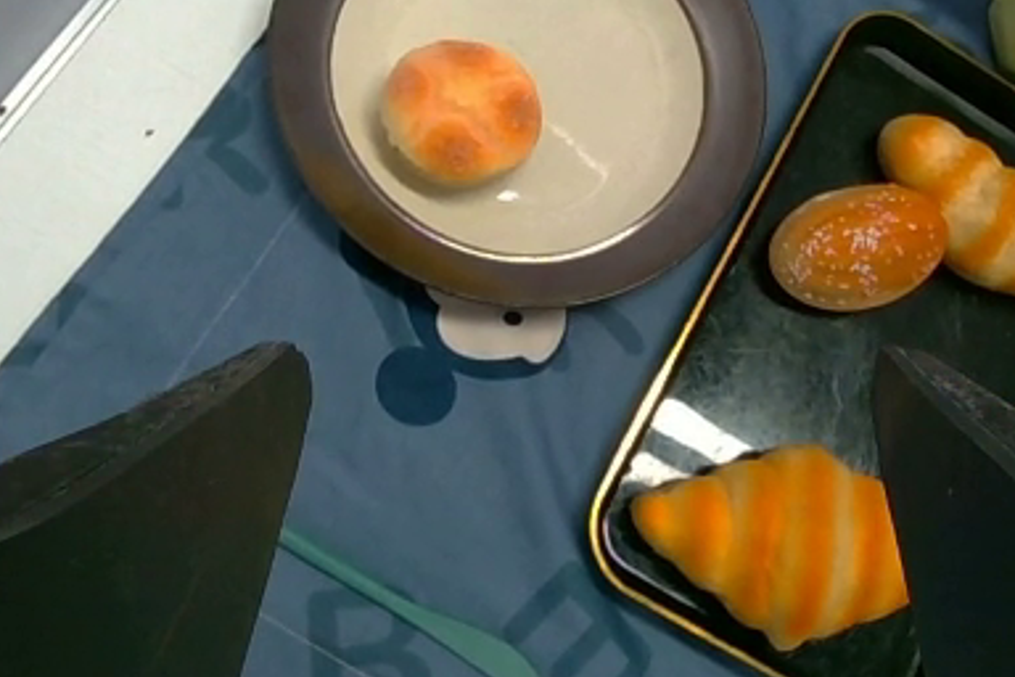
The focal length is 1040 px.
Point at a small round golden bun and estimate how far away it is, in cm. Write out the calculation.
Pixel: (463, 109)
Edges: (381, 113), (540, 113)
Size in the image = 540 - 381 = 159 px
Physical size ≈ 6.7 cm
Distance from the camera = focal length · physical size / size in the image = 1040 · 6.7 / 159 = 43.8 cm
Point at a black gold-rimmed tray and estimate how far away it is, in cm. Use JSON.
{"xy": [762, 374], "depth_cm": 48.2}
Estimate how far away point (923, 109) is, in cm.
53.8
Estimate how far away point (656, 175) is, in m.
0.482
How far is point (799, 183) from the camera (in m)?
0.511
